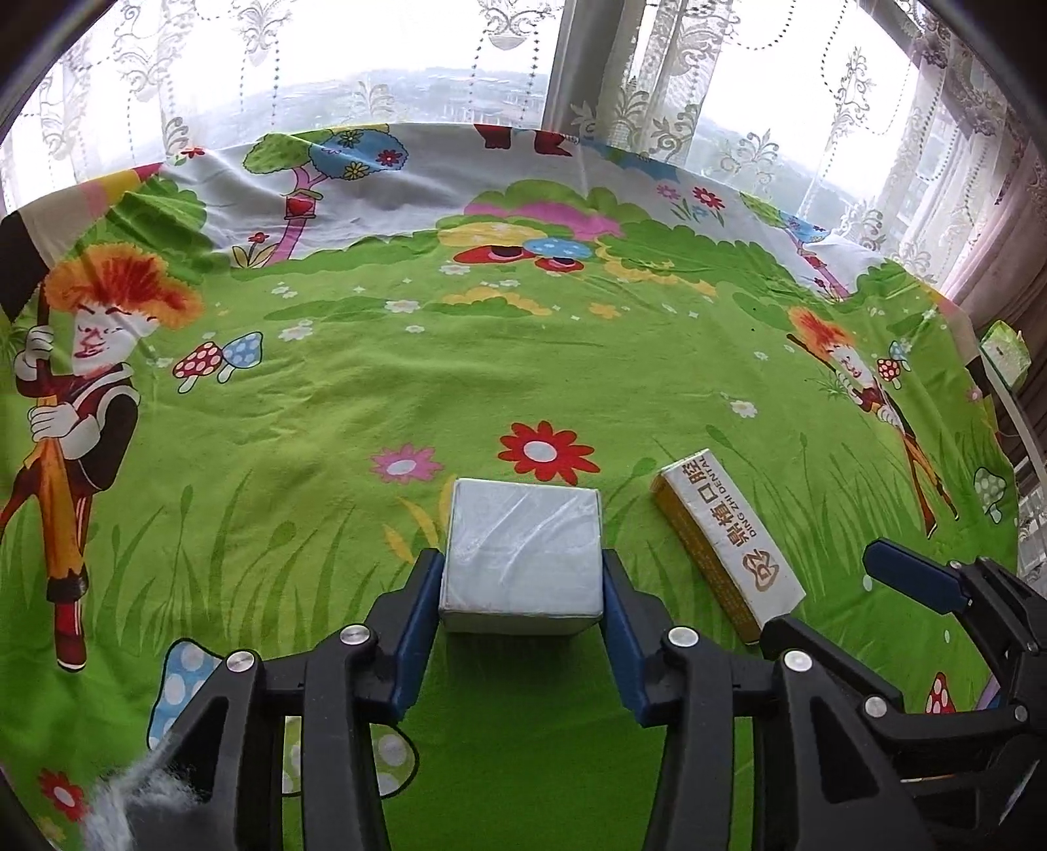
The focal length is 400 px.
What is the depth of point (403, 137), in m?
0.30
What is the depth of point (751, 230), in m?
0.38
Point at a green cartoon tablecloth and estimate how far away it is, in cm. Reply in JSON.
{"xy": [457, 366], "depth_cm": 18.9}
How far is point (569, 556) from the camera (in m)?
0.10
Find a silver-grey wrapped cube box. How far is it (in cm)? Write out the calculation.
Location: (521, 557)
Opposite edges: (445, 554), (601, 565)
Apparent size = √((601 - 445)² + (565 - 554)²) = 156 px
True size ≈ 4.1 cm
Distance = focal length × true size / apparent size = 400 × 4.1 / 156 = 10.5 cm
